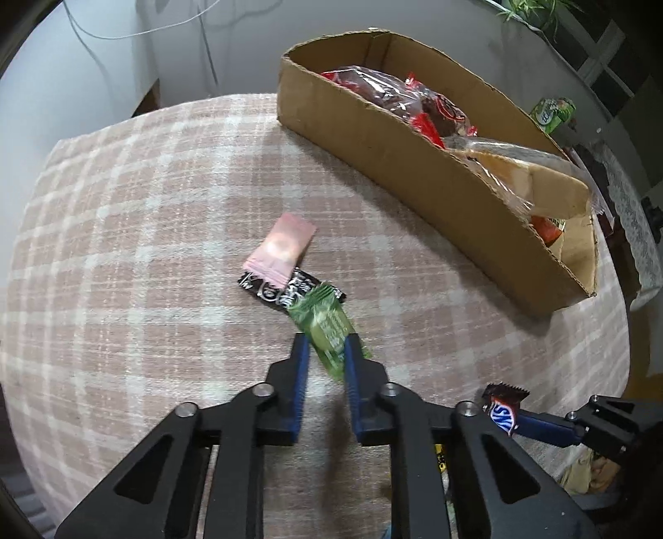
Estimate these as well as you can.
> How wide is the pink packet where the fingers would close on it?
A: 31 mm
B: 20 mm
B
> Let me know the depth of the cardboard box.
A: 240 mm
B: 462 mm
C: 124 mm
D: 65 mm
C
